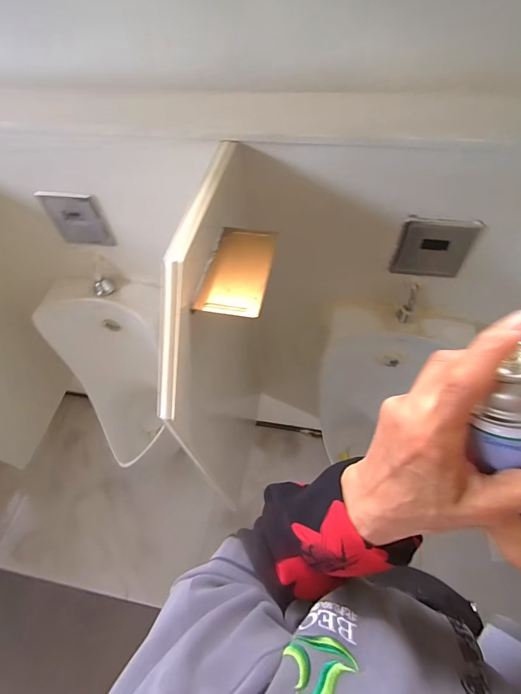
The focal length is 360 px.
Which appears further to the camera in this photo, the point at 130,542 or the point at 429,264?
the point at 130,542

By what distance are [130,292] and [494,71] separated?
2.771 ft

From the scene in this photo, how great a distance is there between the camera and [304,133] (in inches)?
33.49

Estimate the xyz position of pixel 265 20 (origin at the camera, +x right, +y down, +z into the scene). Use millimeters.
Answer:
(11, -682, 747)

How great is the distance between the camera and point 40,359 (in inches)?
48.88

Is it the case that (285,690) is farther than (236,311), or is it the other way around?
(236,311)

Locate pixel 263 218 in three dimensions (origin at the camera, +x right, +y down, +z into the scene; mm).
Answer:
(7, -317, 883)

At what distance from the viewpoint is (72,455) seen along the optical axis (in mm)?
1524

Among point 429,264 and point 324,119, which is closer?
point 429,264

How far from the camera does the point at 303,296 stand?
0.949 metres

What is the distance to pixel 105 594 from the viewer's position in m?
1.325

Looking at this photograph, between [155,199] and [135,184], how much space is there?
0.057 meters

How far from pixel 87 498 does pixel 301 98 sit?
1.586 m

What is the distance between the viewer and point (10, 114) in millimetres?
722

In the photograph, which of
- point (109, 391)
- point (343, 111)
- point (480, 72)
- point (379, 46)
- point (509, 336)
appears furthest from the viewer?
point (109, 391)

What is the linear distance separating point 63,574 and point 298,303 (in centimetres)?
135.3

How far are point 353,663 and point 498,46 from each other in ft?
2.644

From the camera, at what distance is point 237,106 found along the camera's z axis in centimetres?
84.8

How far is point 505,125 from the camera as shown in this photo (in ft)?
1.856

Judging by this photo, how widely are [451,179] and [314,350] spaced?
49.6 centimetres

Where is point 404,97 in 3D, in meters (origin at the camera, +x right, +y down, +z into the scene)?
(0.280, -0.487, 0.699)

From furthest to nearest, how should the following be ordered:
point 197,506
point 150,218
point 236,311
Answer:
point 197,506 → point 150,218 → point 236,311

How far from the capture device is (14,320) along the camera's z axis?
1144mm
